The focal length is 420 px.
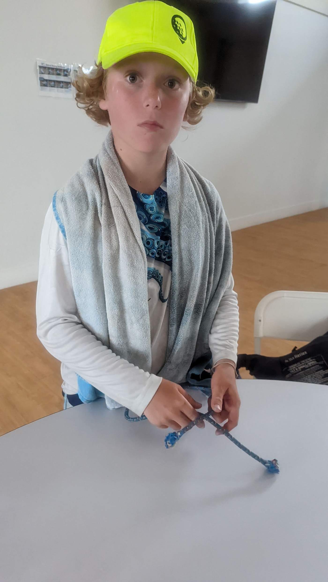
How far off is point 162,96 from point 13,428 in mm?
1316

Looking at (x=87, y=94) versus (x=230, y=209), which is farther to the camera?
(x=230, y=209)

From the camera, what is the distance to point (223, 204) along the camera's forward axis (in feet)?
13.2

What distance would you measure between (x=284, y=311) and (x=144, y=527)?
753 millimetres

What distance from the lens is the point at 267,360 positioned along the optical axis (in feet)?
3.97

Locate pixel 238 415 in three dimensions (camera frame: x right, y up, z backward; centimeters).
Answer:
(12, -20, -68)

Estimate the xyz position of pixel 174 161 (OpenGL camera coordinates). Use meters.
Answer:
(0.02, 0.26, -0.83)

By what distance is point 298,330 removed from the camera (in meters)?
1.15

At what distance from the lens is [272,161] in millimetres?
4273

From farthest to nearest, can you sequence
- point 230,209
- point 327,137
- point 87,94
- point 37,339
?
point 327,137
point 230,209
point 37,339
point 87,94

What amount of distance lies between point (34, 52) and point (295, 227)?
2939mm

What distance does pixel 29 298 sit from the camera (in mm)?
2502

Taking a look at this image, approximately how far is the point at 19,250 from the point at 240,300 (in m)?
1.38

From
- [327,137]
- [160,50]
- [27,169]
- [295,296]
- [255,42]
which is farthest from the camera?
[327,137]

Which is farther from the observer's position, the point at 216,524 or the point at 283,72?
the point at 283,72

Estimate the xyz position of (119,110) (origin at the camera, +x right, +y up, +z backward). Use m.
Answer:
(-0.07, 0.30, -0.70)

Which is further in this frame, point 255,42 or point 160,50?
point 255,42

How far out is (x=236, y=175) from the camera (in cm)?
393

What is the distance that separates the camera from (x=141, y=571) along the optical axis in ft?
1.53

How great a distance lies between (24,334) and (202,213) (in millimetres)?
1544

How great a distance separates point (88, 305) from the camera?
73 centimetres

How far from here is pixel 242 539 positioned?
507mm

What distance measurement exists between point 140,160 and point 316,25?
4238 mm
